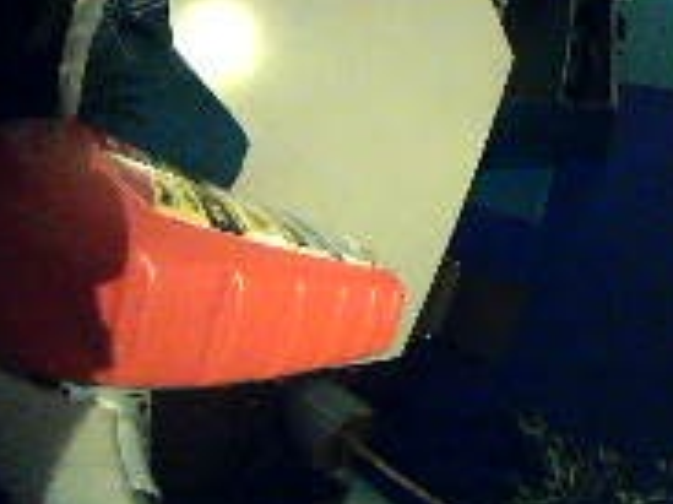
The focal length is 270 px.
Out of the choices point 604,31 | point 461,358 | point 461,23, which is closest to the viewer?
point 461,23

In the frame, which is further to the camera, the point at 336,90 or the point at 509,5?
the point at 509,5

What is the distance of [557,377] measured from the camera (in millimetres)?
1283

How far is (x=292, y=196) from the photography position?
1.026 feet

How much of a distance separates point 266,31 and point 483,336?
1.848 meters

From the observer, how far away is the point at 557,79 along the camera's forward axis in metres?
0.840

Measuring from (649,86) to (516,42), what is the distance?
1038 millimetres

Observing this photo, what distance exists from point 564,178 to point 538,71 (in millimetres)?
735

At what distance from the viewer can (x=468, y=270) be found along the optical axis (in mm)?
1699

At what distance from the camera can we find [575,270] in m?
1.234

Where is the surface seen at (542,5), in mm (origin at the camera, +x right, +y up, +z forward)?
(1238, 1530, 950)

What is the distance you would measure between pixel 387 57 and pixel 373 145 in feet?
0.418

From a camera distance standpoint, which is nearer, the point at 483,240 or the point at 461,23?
the point at 461,23

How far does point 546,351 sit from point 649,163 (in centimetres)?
130.8

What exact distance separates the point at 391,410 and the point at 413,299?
193.9cm

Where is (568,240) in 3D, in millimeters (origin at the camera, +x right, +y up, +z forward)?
(1347, 0, 1272)

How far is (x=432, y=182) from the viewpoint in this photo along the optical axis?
0.440 metres

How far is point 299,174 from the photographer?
0.308 meters

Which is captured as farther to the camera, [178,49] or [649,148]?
[649,148]

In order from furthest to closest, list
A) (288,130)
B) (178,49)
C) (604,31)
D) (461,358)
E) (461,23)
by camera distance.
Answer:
1. (461,358)
2. (604,31)
3. (461,23)
4. (288,130)
5. (178,49)

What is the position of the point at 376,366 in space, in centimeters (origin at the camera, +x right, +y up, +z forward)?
(27.7, -88.8, 210.2)

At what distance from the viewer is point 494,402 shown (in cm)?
152.6

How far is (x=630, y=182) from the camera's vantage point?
3.148 ft
